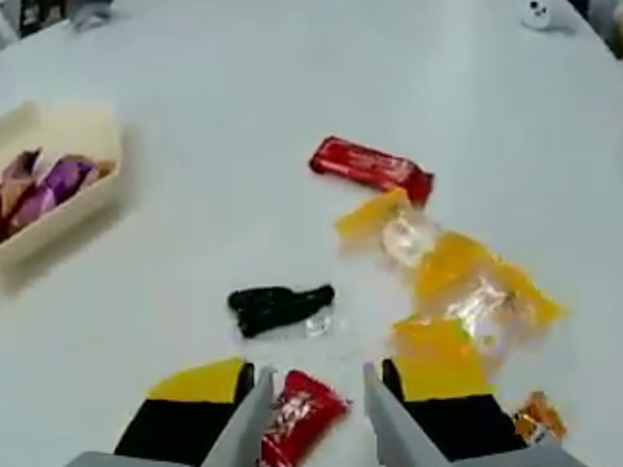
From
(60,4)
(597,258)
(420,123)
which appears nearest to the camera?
(597,258)

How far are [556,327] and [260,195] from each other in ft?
0.650

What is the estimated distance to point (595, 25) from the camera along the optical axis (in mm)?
1014

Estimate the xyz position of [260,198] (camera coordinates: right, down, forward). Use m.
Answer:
(-0.033, -0.022, 0.265)

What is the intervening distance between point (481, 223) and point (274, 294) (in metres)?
0.135

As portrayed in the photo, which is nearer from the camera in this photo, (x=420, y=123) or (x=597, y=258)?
(x=597, y=258)

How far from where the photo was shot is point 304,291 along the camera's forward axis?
206mm

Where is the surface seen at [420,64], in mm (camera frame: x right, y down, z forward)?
(127, -192, 428)

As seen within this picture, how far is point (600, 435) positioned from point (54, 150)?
1.409ft

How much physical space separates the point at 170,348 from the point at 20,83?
0.534 metres

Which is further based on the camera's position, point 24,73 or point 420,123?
point 24,73

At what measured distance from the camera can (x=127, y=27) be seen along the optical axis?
618 millimetres

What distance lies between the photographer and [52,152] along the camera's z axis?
302 millimetres

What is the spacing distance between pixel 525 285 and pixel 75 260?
25.6 centimetres

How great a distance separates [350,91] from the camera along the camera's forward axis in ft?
1.239

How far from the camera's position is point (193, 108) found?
1.186 ft

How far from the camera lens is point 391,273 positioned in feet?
0.713

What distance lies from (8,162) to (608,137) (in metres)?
0.562

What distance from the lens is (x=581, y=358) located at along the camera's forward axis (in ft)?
0.546

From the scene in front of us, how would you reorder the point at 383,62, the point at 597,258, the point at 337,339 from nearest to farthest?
1. the point at 337,339
2. the point at 597,258
3. the point at 383,62

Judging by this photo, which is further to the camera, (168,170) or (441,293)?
(168,170)

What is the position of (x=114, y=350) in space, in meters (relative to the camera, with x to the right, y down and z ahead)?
(-0.098, 0.062, 0.184)

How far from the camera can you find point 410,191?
253 millimetres
